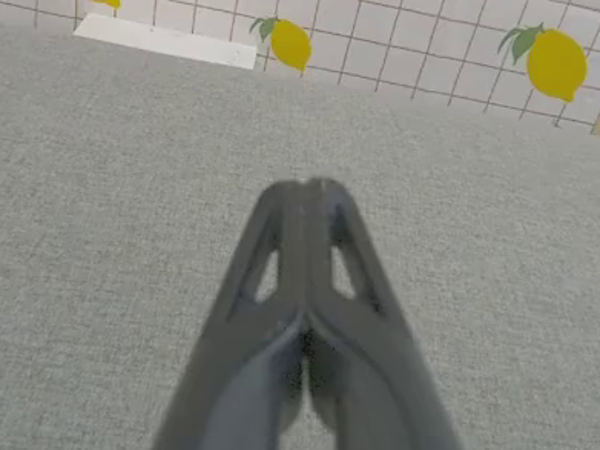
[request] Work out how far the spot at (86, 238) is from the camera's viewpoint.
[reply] about 28.0 cm
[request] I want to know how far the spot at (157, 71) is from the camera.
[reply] about 40.9 cm
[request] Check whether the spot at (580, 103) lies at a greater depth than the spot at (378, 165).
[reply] yes
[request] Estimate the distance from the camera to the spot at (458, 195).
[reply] about 35.4 cm
